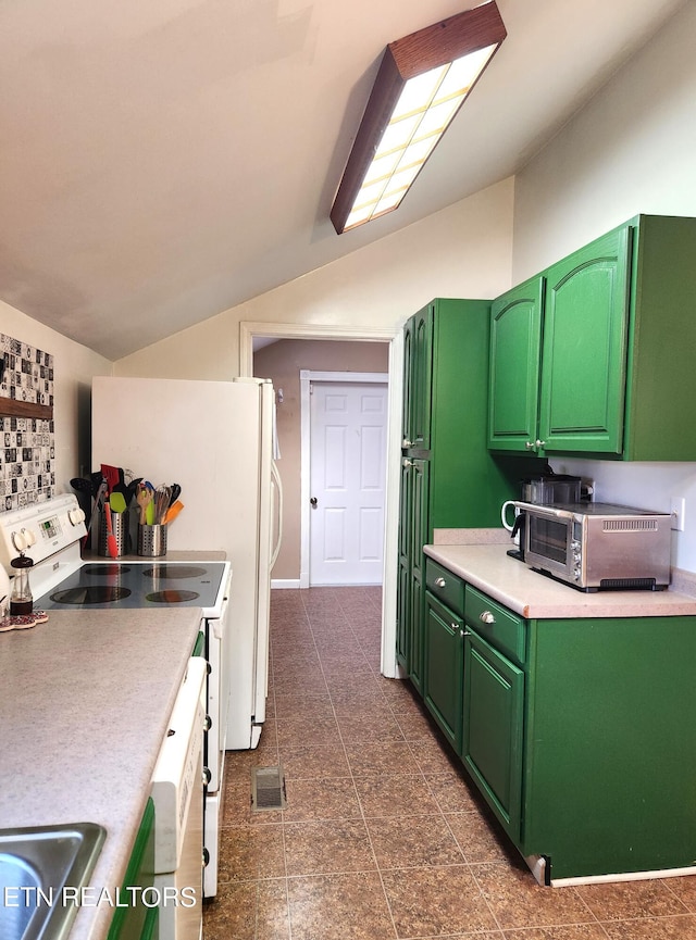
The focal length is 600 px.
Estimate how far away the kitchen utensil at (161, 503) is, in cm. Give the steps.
Edges: (162, 485), (160, 524)
Physical span ≈ 16.6 cm
Apparent span = √((162 − 160)² + (524 − 485)²) = 39 px
Distance from the camera = focal length × physical span ÷ apparent span = 600 × 16.6 ÷ 39 = 255.4 cm
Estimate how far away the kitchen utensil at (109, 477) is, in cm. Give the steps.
Edges: (102, 463), (110, 494)
Physical span ≈ 13.3 cm
Apparent span = √((110 − 102)² + (494 − 463)²) = 32 px
Distance from the camera = focal length × physical span ÷ apparent span = 600 × 13.3 ÷ 32 = 249.4 cm
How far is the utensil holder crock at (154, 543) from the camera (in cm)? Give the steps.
Edges: (152, 525), (152, 558)
Physical span ≈ 13.7 cm
Apparent span = 558 − 525 = 33 px
Distance from the camera = focal length × physical span ÷ apparent span = 600 × 13.7 ÷ 33 = 249.1 cm
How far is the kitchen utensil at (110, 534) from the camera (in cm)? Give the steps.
Edges: (108, 502), (113, 559)
Physical span ≈ 23.4 cm
Apparent span = √((113 − 108)² + (559 − 502)²) = 57 px
Distance from the camera = focal length × physical span ÷ apparent span = 600 × 23.4 ÷ 57 = 246.3 cm
